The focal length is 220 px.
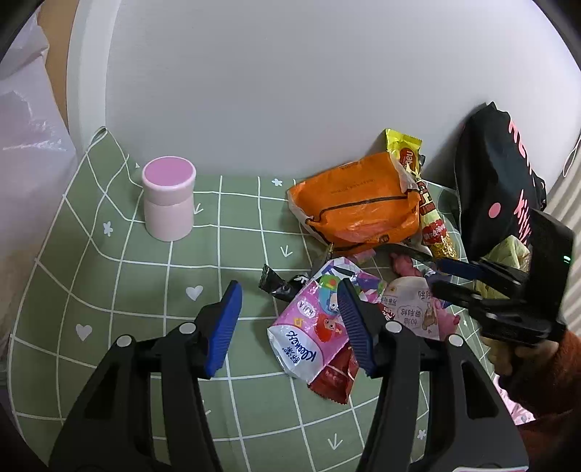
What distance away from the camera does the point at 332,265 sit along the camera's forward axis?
0.208m

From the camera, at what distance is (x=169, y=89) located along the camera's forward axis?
0.512 feet

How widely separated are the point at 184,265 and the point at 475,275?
0.307 meters

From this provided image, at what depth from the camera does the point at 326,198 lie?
0.255m

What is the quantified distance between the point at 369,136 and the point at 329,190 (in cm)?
9.6

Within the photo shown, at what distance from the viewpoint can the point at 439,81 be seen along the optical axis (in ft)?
0.644

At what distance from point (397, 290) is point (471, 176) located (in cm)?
26.4

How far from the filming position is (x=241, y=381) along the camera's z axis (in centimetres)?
14.6

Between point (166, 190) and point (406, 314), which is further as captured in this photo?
point (406, 314)

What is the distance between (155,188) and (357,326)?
0.527 ft

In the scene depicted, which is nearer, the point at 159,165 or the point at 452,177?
the point at 159,165

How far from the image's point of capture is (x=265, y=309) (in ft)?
0.631

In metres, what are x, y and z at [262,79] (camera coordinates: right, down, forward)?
(-0.026, -0.153, 0.178)

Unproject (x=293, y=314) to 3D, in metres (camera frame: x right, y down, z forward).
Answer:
(0.003, 0.064, 0.173)

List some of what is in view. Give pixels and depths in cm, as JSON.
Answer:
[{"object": "pink tissue pack", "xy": [308, 326], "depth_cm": 17.0}, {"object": "smooth pink canister", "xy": [168, 201], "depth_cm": 15.5}, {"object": "orange packet", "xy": [357, 203], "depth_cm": 24.5}, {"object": "green checked cloth", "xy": [153, 279], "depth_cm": 16.3}]

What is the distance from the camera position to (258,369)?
0.516 ft

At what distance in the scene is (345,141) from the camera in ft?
0.855

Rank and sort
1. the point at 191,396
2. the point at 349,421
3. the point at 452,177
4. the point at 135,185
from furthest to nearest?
the point at 452,177, the point at 135,185, the point at 349,421, the point at 191,396
